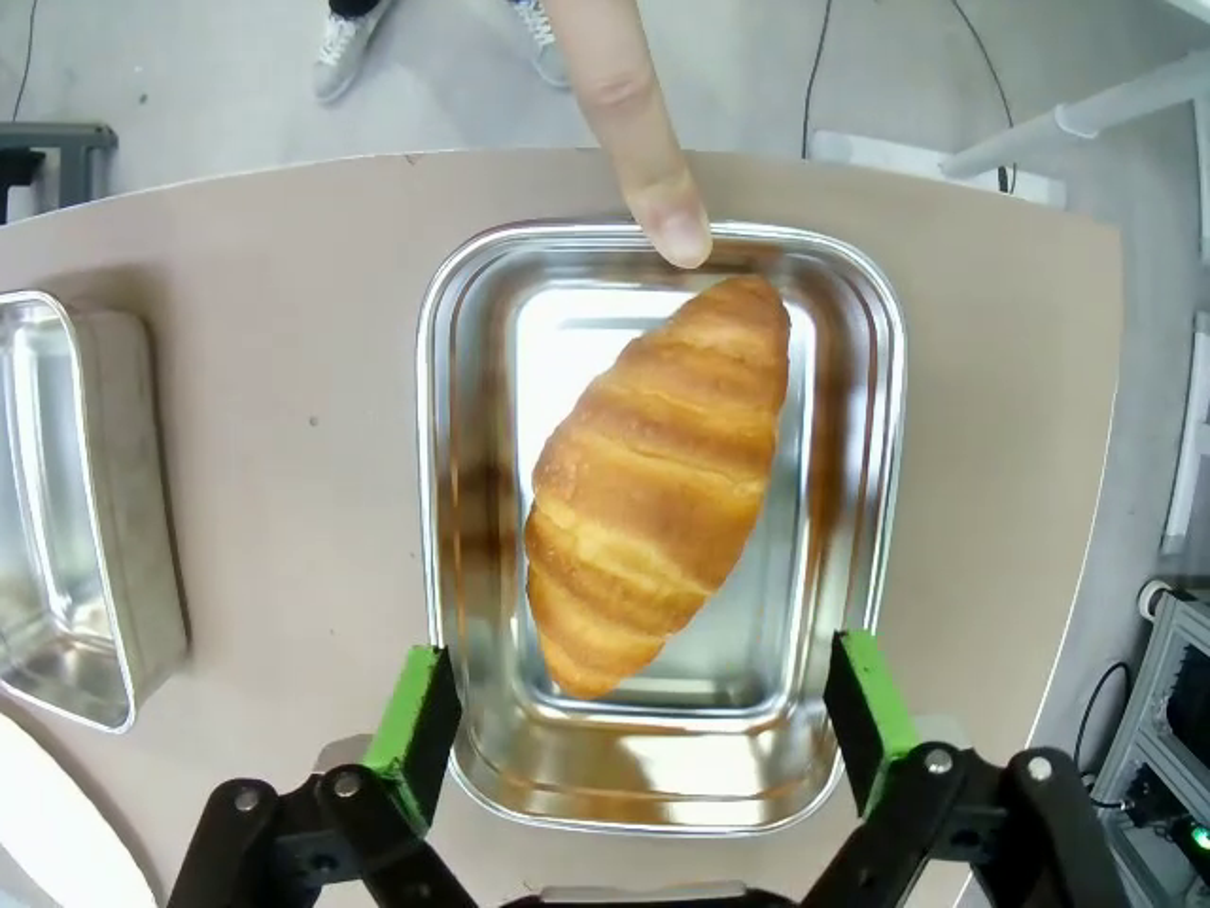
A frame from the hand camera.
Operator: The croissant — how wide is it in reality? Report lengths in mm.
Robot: 63 millimetres
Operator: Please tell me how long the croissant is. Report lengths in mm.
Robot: 125 millimetres
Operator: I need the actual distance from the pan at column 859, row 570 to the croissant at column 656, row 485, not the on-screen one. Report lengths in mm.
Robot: 63 millimetres
